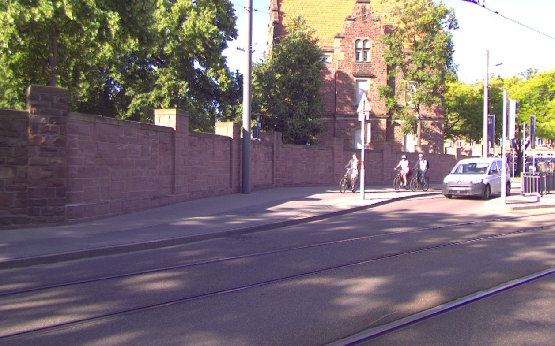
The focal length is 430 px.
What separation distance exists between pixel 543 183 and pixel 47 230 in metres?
22.2

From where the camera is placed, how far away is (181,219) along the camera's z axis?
9649mm

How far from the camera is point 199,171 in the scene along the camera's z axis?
47.3 ft

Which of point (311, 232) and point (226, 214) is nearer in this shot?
point (311, 232)

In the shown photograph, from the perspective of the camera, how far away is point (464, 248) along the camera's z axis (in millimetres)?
7992

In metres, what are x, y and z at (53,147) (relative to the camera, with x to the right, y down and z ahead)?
(-4.61, -0.50, 8.65)

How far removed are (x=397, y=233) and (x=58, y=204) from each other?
711 cm

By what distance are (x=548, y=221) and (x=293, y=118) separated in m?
14.8

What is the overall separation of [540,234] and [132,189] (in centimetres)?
948

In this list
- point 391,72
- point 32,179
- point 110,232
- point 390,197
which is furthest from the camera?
point 391,72

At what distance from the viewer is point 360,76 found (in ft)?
144

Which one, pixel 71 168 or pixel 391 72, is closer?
pixel 71 168

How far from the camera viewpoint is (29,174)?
333 inches

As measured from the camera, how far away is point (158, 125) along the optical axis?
39.6 ft

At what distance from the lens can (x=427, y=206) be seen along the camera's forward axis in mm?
14787

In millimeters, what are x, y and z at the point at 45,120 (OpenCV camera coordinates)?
(-4747, -1017, 8571)

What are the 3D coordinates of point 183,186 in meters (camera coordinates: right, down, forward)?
(-2.90, 0.40, 13.25)

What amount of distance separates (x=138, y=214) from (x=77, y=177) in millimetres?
1652

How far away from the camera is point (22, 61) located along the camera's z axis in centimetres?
1815

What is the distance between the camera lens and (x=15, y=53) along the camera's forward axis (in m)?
18.8

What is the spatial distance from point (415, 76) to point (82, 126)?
35760 millimetres

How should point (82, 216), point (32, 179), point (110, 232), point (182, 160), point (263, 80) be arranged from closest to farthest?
1. point (110, 232)
2. point (32, 179)
3. point (82, 216)
4. point (182, 160)
5. point (263, 80)

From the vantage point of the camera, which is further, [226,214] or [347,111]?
[347,111]
